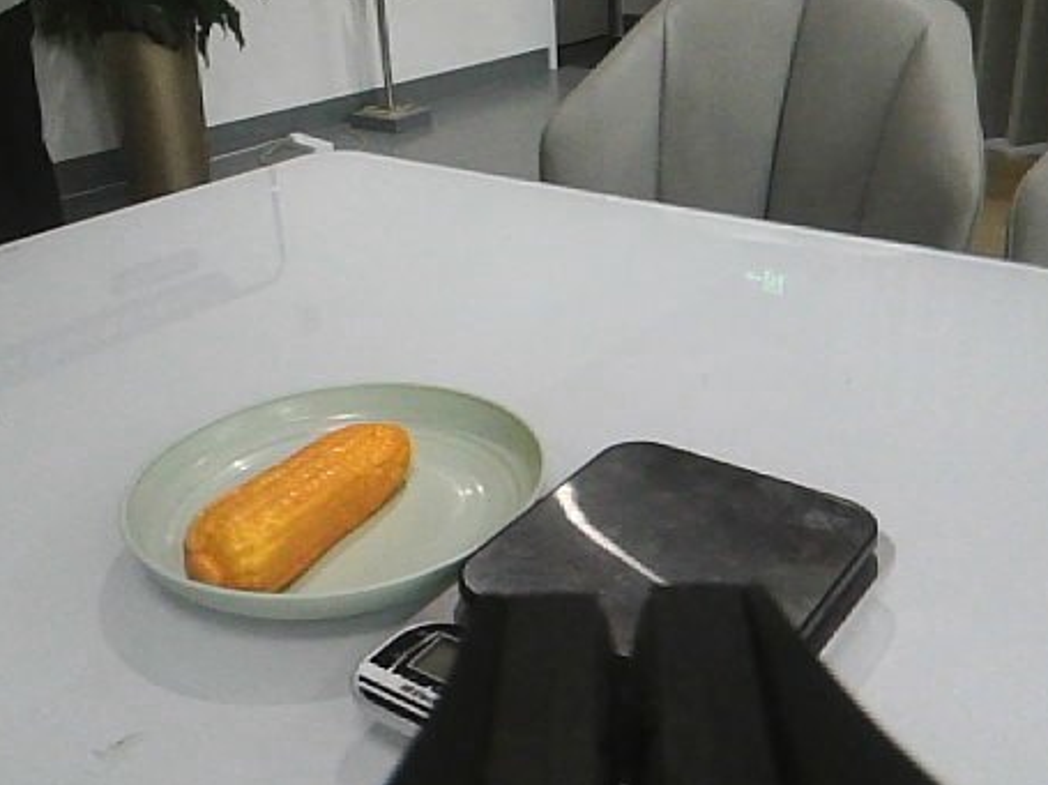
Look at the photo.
Which half of a mirrored copy of this photo contains the corn, right or left?
=> Right
Suppose a robot must pull the corn, not push it, so it ends up further off-centre in the image. Which side of the corn should the gripper hold, right or left?
=> Left
